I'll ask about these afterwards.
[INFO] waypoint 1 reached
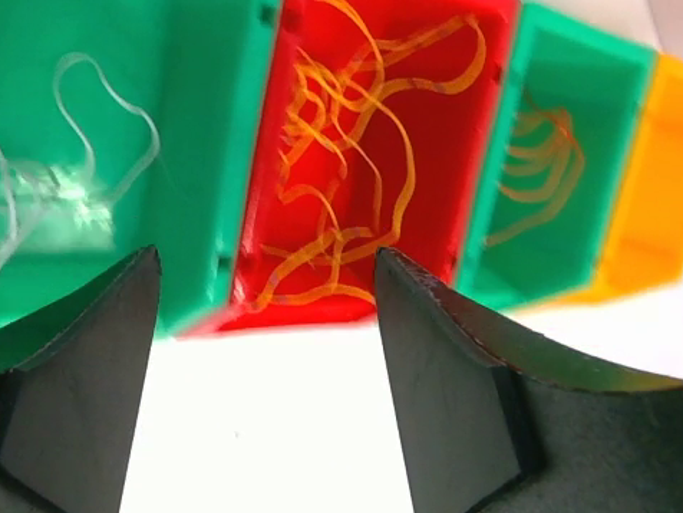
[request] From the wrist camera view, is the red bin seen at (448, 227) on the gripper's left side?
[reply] No
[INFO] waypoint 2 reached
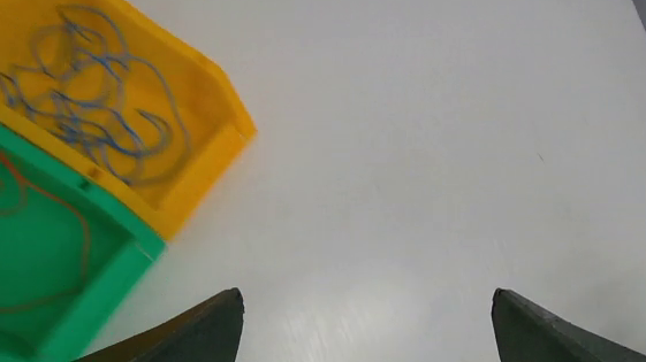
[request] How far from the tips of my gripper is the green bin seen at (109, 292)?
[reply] 0.245 m
